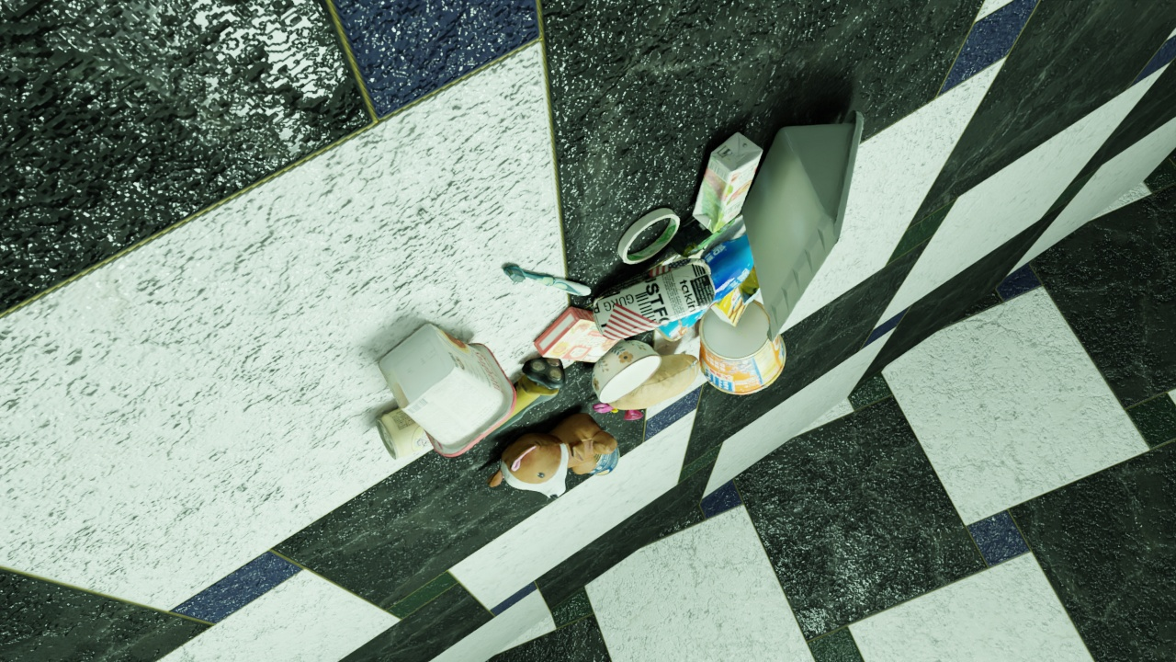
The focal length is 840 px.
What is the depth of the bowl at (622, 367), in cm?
128.9
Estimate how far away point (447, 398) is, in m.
0.890
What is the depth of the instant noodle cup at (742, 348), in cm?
142.5
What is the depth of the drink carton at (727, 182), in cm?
101.8
